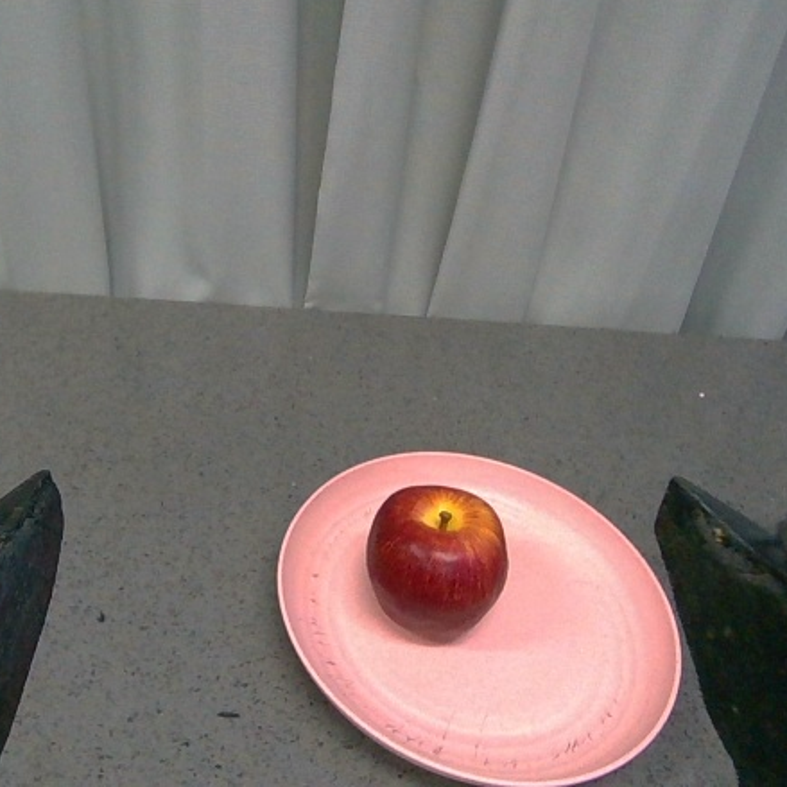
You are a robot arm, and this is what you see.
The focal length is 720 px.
Does the apple at <436, 558> lie closer than 20 cm to the tips of the claw?
=> no
how should u move the fingers to reach the plate at <578, 662> (side, height, depth)
Give it in centimeters.
=> 15.3 cm to the right, 27.4 cm down, 18.3 cm forward
